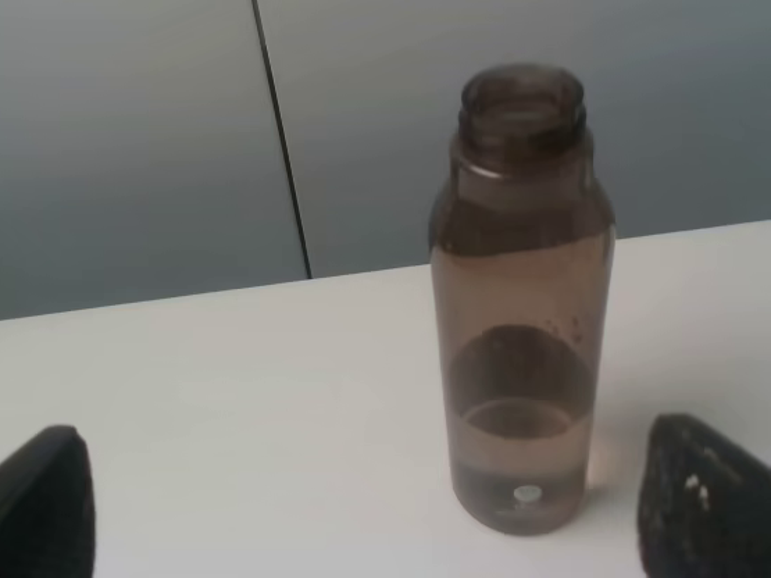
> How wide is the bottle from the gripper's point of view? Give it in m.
0.061 metres.
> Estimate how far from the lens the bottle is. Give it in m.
0.273 metres.
